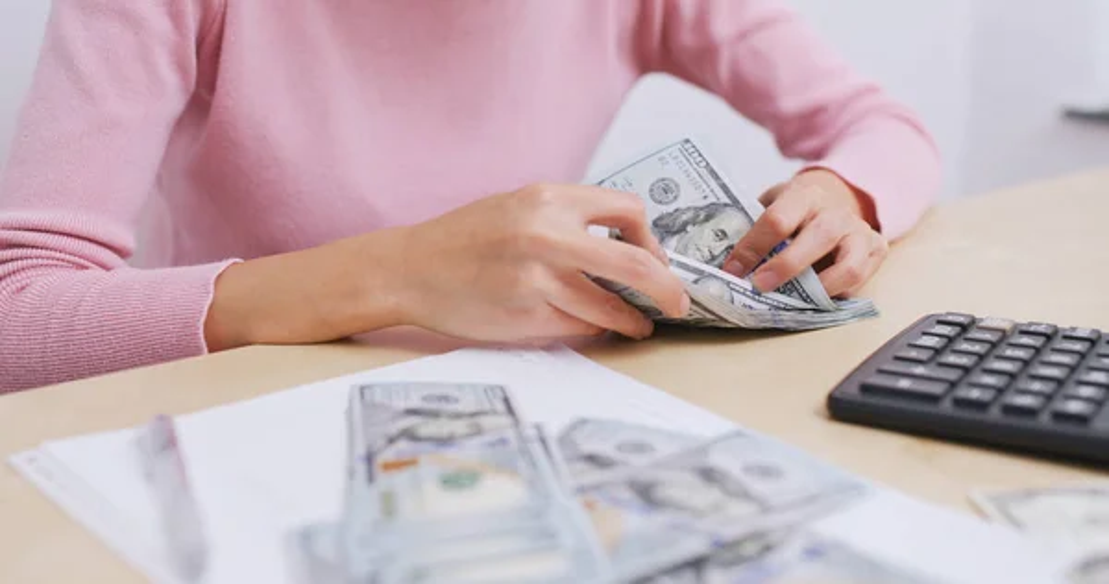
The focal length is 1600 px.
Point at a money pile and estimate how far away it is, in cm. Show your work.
Pixel: (708, 243)
Endpoints: (623, 169), (819, 328)
Span in pixels = √((819 - 623)² + (328 - 169)²) = 252 px
Real span ≈ 13.5 cm
Distance from the camera = focal length × real span / span in pixels = 1600 × 13.5 / 252 = 85.7 cm
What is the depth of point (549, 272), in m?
0.753
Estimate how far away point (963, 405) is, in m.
0.645
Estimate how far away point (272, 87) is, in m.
0.973
